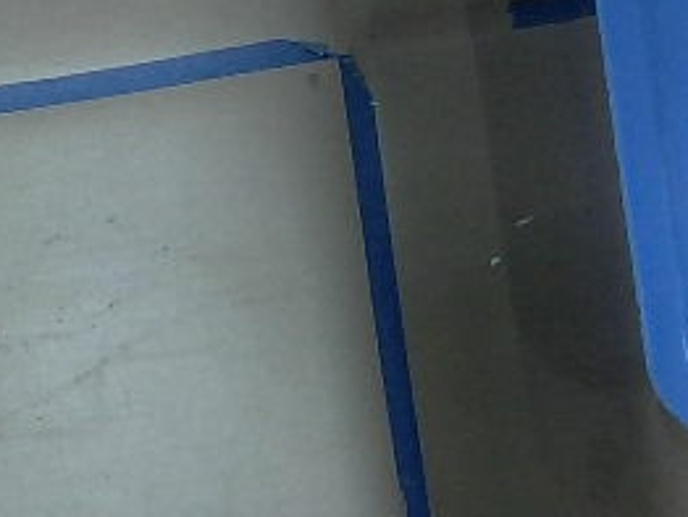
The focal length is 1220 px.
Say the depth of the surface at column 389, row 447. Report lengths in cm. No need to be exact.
47 cm
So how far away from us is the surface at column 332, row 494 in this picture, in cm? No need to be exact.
48 cm
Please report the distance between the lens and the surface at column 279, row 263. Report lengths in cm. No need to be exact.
45 cm
